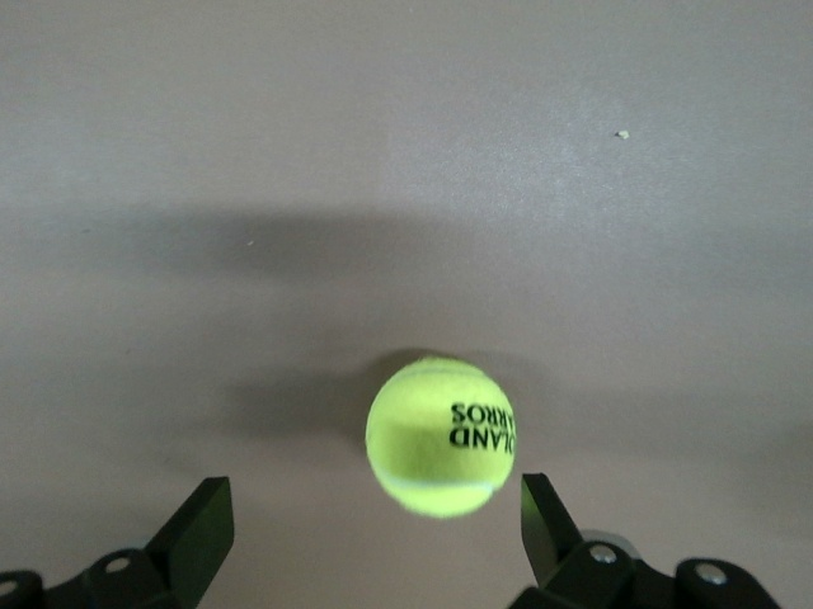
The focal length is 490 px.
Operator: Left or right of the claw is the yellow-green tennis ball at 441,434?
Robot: right
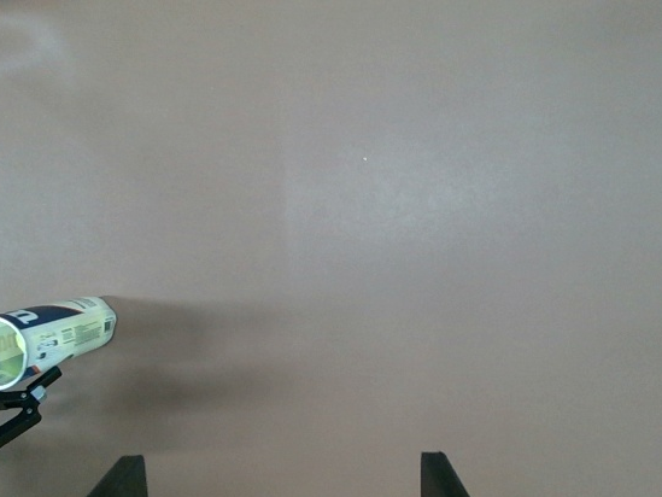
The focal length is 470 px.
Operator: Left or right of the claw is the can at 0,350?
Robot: left
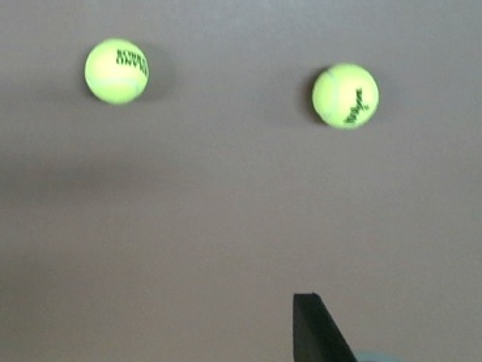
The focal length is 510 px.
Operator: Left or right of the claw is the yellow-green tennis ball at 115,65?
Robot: left
